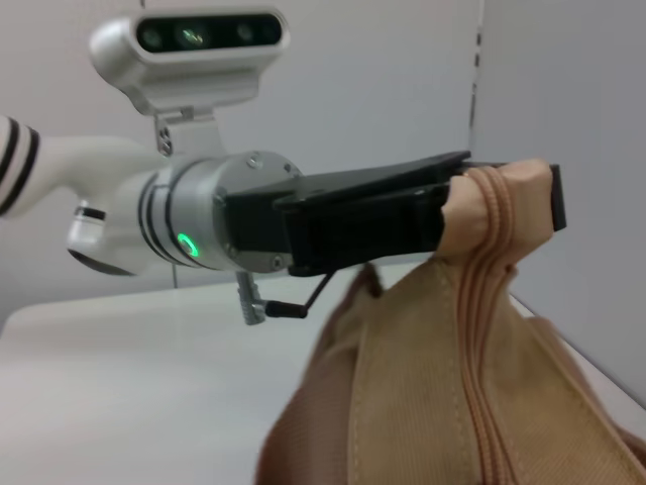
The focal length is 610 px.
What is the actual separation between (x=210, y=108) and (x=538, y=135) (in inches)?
18.17

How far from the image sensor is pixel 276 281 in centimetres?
81.2

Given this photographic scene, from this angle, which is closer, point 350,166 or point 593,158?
point 593,158

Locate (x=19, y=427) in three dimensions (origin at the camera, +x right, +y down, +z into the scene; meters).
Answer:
(-0.270, 0.161, 0.538)

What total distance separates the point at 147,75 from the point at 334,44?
53.0cm

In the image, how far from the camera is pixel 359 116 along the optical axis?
2.535 ft

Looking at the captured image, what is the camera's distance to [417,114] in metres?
0.79

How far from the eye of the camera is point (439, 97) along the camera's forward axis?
0.79 metres

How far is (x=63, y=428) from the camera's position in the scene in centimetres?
53.8

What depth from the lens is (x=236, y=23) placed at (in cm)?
24.8

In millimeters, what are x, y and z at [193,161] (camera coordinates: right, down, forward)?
(-58, -35, 260)

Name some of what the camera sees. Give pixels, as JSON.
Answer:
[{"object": "zipper", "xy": [475, 333]}]

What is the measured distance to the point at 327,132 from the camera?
0.77 m

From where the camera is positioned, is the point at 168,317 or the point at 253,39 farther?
the point at 168,317

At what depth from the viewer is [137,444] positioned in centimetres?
52.0

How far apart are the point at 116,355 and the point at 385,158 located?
0.41 metres

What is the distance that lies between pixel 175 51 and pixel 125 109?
502 millimetres
